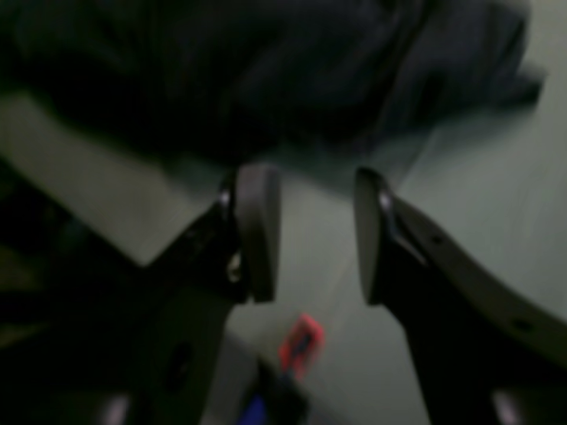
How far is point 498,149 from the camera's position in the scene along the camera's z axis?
0.19 meters

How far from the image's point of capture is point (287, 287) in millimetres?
216

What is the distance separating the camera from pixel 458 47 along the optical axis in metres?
0.19

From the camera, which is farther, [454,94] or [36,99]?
[36,99]

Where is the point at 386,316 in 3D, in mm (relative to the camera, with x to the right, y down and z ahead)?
(67, 67, 203)

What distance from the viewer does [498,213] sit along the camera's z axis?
0.630 feet

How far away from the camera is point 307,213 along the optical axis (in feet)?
0.72

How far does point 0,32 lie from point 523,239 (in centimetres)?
38.7

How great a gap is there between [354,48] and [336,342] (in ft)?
0.61

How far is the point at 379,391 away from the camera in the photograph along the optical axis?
0.656 ft

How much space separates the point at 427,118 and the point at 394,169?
0.04m

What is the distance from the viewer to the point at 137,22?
215mm

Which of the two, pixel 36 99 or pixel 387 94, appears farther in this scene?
pixel 36 99

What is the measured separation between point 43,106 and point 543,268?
37.5cm

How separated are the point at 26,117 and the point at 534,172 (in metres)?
0.37

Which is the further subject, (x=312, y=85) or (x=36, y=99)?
(x=36, y=99)

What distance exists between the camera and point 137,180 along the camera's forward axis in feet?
0.82

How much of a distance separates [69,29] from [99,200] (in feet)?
0.38

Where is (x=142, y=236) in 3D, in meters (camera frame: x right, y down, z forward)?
(-0.101, 0.018, 0.246)

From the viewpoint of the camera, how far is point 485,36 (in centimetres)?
19.2

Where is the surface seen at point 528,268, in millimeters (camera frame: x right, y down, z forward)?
(152, 35, 186)
